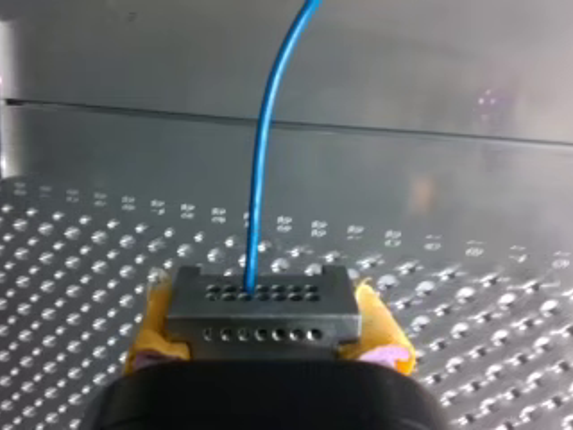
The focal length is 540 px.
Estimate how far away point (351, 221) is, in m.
0.292
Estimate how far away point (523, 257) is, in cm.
26.9
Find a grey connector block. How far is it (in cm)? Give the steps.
Location: (290, 321)
Edge pixels: (168, 314), (358, 312)
Apparent size = √((358 - 168)² + (314 - 312)²) = 190 px
Actual size ≈ 4.2 cm
Distance = focal length · actual size / apparent size = 540 · 4.2 / 190 = 11.9 cm
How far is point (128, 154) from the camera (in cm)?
32.6
